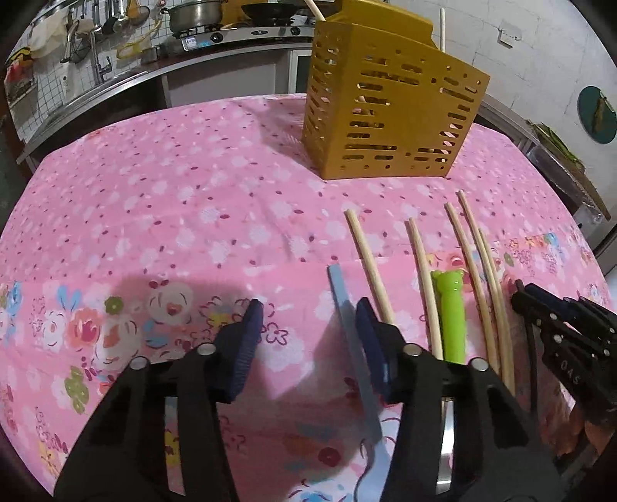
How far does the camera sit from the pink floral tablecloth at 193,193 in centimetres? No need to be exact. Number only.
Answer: 17
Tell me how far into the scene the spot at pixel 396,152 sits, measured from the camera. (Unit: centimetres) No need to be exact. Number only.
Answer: 19
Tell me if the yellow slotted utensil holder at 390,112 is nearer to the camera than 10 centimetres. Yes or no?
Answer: No.
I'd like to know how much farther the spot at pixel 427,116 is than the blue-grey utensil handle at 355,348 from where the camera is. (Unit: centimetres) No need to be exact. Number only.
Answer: 4
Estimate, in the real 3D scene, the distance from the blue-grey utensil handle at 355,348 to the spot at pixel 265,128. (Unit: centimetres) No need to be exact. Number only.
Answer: 23
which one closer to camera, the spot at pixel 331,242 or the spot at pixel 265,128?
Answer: spot at pixel 331,242
